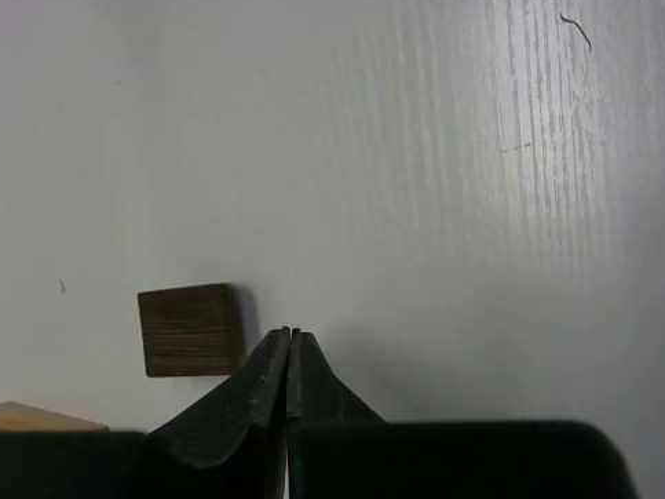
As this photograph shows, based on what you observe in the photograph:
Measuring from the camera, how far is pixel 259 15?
0.174m

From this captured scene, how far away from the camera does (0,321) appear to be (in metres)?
0.256

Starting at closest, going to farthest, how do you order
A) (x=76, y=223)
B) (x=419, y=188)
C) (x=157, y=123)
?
(x=419, y=188), (x=157, y=123), (x=76, y=223)

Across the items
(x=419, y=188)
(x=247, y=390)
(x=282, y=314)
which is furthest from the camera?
(x=282, y=314)

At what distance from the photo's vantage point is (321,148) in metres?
0.166

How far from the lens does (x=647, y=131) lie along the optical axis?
126mm

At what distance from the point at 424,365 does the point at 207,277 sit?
0.084m

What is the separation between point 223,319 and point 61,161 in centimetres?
11.1

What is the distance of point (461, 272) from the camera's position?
147 millimetres

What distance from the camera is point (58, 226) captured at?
0.752 ft

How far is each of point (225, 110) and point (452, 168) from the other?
8.1 cm

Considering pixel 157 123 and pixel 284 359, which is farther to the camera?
pixel 157 123

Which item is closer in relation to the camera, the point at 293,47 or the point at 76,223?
the point at 293,47

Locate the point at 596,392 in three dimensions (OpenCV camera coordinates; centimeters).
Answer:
(6.5, 3.5, 13.3)

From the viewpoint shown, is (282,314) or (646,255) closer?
(646,255)

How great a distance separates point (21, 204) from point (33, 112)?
4.2 cm

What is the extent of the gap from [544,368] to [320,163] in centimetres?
8.6

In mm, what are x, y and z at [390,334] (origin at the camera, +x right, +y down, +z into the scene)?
(17, 25, 158)

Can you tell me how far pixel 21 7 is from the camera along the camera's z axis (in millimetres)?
233

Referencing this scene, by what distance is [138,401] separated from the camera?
21.2 cm

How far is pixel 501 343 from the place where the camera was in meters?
0.143

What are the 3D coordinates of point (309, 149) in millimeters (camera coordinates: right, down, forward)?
(-7, -31, 168)

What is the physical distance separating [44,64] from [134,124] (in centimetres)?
6.1
